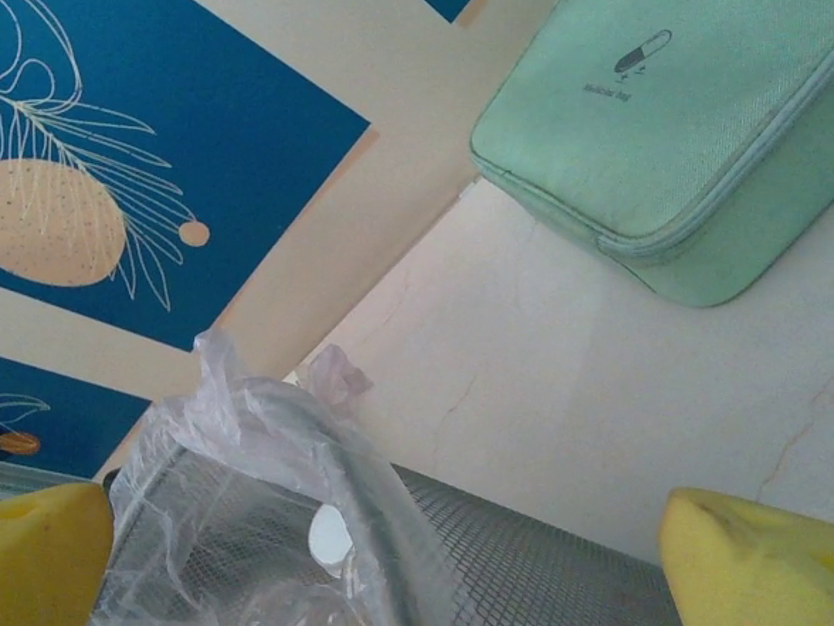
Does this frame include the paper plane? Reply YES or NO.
NO

To point my fingers straight at the mint-green case located at 678,131, up or down in my image?
In this camera frame, the fingers aim at the mint-green case located at 678,131 once they move up.

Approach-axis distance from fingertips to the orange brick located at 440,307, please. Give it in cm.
I don't see the orange brick anywhere in the frame.

